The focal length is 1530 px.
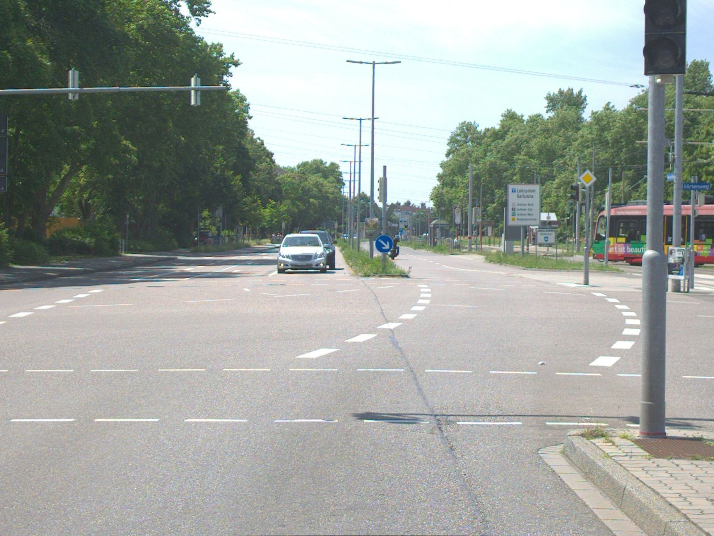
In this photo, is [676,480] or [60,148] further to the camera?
[60,148]

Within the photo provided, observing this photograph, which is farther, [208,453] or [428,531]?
[208,453]

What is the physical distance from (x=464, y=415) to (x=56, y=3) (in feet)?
140

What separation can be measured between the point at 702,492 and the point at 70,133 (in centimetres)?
5909

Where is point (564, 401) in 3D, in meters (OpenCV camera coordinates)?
(1.87, 1.19, 13.81)

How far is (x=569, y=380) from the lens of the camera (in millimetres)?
15730

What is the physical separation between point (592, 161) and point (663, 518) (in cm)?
3970

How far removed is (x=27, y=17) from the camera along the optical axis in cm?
4691

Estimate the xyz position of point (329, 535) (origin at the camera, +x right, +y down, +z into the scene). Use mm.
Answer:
(-140, 1332, 7676)

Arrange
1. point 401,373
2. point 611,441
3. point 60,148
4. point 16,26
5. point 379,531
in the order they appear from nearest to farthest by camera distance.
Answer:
1. point 379,531
2. point 611,441
3. point 401,373
4. point 16,26
5. point 60,148

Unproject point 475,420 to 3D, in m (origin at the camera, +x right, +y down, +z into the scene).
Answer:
(0.96, 1.23, 12.39)

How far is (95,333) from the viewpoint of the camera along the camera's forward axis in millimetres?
22135

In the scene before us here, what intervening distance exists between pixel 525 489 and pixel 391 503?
0.89 m

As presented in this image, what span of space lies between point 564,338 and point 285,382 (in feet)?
26.4

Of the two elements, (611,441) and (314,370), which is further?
(314,370)

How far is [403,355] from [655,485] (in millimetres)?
9875

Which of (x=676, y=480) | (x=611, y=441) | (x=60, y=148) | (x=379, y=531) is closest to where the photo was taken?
(x=379, y=531)

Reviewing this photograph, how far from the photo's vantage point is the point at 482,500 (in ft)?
28.7

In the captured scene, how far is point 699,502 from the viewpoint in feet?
26.4

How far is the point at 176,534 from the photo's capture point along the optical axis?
7.64 metres

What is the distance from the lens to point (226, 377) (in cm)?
1569

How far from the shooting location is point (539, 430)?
38.5 ft

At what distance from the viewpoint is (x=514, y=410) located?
42.3ft
